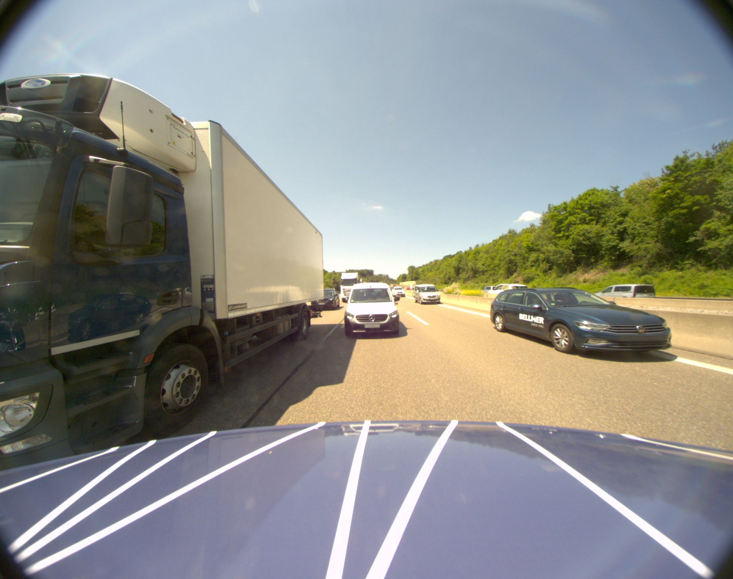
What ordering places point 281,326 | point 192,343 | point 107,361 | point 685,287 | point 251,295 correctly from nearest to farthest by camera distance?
point 107,361 < point 192,343 < point 251,295 < point 281,326 < point 685,287

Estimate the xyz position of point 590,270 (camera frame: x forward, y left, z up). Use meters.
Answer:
(43.66, -37.81, 3.70)

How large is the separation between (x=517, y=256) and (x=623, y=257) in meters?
24.9

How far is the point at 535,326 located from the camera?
6.59m

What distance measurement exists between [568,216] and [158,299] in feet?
210

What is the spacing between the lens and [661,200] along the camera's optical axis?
30141 millimetres

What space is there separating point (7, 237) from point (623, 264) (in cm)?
5593

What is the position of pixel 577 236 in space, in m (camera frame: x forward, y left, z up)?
(43.06, -35.03, 9.34)

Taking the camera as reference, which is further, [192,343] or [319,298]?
[319,298]

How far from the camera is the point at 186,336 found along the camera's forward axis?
3011 millimetres

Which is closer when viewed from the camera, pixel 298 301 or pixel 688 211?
pixel 298 301

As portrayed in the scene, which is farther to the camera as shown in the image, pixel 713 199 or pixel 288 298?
pixel 713 199

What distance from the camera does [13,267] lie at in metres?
1.73

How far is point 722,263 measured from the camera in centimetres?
2622

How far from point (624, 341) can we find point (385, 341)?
217 inches

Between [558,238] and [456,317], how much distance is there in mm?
50570

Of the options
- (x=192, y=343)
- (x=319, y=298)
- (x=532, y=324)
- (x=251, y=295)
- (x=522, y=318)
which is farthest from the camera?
(x=319, y=298)

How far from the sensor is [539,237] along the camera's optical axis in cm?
5420

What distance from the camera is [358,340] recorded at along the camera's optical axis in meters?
8.45

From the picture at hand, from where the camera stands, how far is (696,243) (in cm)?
2956

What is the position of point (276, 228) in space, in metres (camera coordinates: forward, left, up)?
(5.77, 2.05, 1.44)

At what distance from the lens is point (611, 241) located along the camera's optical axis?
3808cm

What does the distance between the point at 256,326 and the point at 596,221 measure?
188 feet
